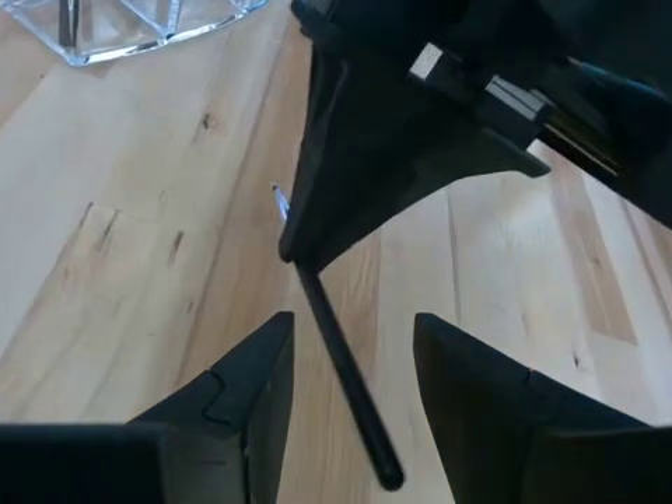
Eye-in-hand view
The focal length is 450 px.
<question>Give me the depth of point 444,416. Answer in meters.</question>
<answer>0.088</answer>
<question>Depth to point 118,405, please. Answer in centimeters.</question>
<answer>14.5</answer>
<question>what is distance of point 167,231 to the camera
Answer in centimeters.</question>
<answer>18.7</answer>
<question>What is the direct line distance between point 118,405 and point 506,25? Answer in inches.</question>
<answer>6.2</answer>
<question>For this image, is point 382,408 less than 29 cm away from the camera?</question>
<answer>Yes.</answer>
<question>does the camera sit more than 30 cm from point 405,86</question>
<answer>No.</answer>
